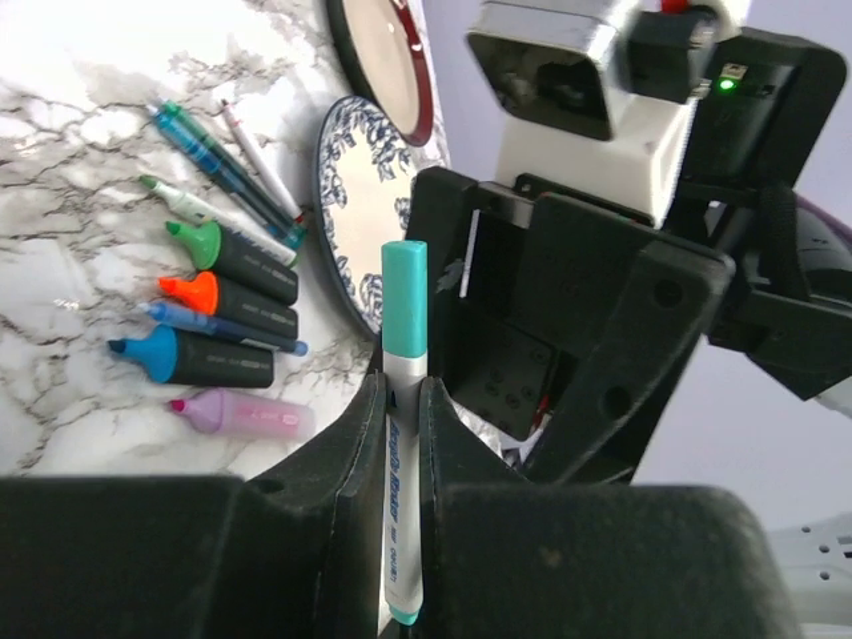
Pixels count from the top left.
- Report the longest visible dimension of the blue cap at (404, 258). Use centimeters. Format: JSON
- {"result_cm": 3.1}
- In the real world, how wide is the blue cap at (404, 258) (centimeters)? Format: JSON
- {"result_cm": 1.1}
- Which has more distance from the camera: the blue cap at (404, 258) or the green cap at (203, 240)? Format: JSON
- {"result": "green cap"}
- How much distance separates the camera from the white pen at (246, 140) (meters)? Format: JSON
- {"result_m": 0.313}
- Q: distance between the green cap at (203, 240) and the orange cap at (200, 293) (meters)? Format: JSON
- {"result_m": 0.028}
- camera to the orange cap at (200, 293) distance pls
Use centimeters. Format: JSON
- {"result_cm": 25.2}
